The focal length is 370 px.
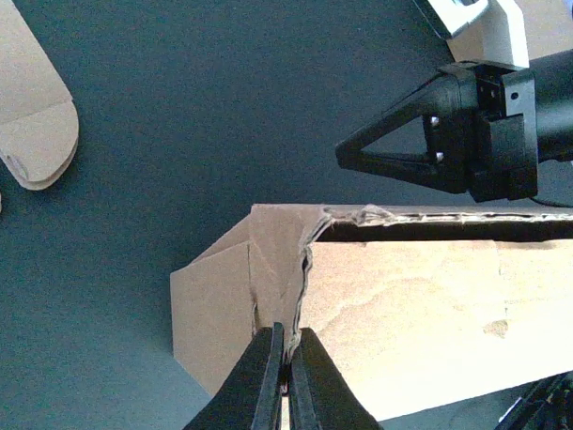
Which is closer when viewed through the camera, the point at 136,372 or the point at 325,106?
the point at 136,372

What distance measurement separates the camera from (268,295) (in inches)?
4.21

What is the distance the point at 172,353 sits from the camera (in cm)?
26.1

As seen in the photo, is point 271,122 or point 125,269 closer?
point 125,269

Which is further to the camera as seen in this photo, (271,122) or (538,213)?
(271,122)

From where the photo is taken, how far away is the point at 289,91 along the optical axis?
358 millimetres

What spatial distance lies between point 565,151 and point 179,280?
0.24 meters

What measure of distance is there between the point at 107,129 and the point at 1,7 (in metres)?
0.11

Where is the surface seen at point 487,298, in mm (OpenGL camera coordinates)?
(75, -31, -137)

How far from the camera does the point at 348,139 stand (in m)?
0.24

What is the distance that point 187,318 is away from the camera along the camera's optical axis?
0.21 metres

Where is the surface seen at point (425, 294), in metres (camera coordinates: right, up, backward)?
(0.048, -0.027, -0.126)

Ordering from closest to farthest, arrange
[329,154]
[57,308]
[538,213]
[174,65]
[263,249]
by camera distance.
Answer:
[263,249] → [538,213] → [57,308] → [174,65] → [329,154]

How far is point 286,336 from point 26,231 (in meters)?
0.23

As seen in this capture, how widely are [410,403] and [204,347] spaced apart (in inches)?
4.00

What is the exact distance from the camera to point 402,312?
12.1 centimetres

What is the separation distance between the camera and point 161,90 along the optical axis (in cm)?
30.3

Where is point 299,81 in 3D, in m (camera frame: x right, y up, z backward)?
(0.012, 0.132, -0.365)

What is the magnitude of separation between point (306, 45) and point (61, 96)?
23.5 cm

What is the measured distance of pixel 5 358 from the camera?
220 mm

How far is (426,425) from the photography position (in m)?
0.34

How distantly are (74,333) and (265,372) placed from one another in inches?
8.82

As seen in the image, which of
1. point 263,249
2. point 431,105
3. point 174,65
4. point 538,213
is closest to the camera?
point 263,249
